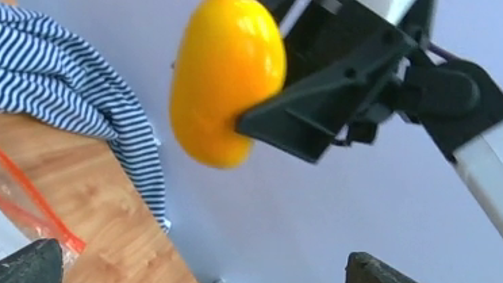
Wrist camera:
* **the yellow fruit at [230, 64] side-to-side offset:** 0.5 inches right
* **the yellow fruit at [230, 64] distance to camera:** 11.6 inches
